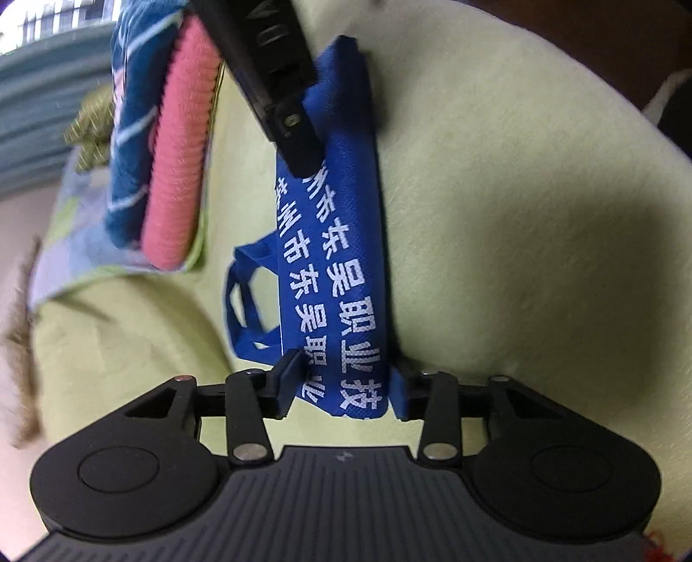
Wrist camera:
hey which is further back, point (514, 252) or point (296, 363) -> point (296, 363)
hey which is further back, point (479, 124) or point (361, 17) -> point (361, 17)
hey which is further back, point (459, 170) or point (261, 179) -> point (261, 179)
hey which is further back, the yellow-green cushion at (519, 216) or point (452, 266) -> point (452, 266)
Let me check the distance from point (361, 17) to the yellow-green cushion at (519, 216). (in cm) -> 14 centimetres
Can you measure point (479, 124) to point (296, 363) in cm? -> 12 centimetres
